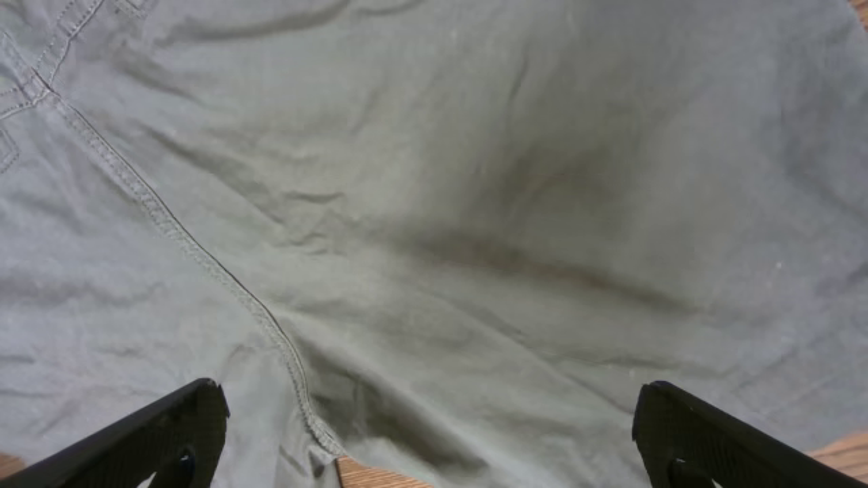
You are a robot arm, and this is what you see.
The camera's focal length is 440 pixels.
The cloth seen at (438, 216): how far in front of the fingers, along the direction the hand points, in inches? Roughly is fine. 6 inches
